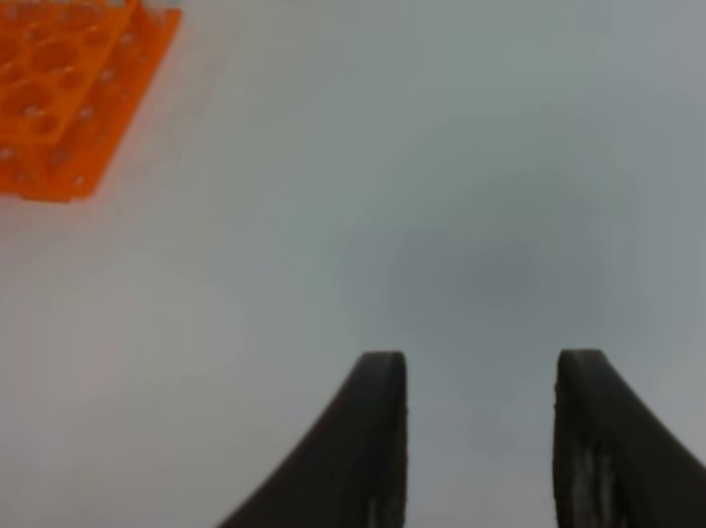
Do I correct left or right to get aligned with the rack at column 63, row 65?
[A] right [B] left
B
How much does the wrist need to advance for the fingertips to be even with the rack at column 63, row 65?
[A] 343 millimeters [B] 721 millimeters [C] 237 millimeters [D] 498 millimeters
A
